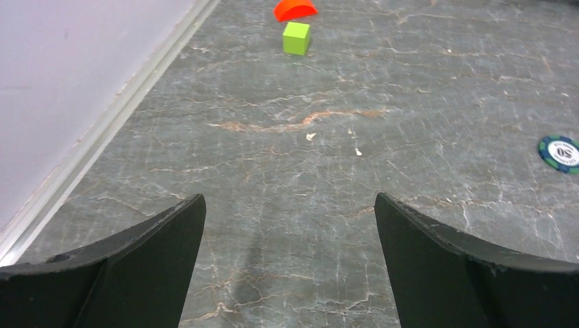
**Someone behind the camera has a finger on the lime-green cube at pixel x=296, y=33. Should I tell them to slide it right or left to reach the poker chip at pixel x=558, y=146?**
right

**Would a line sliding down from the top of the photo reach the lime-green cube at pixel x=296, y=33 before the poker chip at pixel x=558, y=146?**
yes

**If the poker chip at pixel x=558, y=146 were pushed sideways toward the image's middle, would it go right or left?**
left

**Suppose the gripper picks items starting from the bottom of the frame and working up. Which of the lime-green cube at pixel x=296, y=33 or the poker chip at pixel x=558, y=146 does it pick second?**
the lime-green cube

